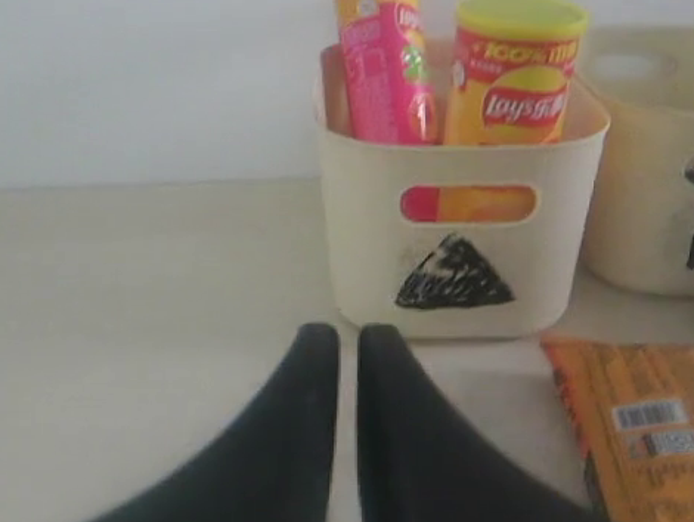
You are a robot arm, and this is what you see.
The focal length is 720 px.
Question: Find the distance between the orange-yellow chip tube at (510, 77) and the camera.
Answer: 37.5 cm.

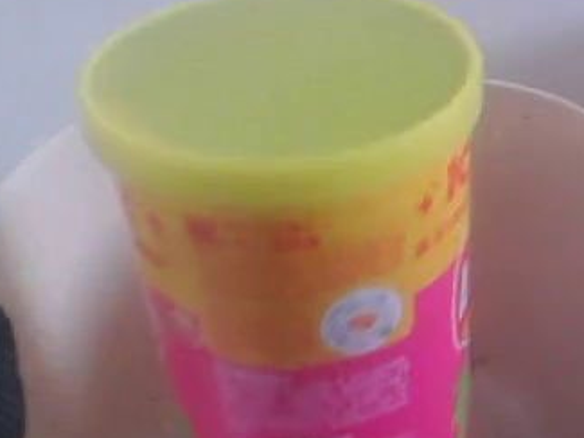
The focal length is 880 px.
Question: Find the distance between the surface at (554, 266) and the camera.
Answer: 27.9 cm.

